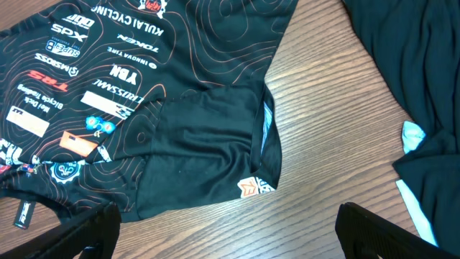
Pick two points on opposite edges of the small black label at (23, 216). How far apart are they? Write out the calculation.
Physical size ≈ 4.4 cm
Opposite edges: (20, 227), (28, 201)
Size in the image = √((28 - 20)² + (227 - 201)²) = 27 px
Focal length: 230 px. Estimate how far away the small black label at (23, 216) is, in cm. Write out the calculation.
Depth = focal length × physical size / size in the image = 230 × 4.4 / 27 = 37.5 cm
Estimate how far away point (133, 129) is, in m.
0.374
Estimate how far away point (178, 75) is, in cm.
37.2
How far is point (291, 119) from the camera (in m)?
0.340
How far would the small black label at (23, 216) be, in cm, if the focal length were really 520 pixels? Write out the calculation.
Depth = focal length × physical size / size in the image = 520 × 4.4 / 27 = 84.7 cm
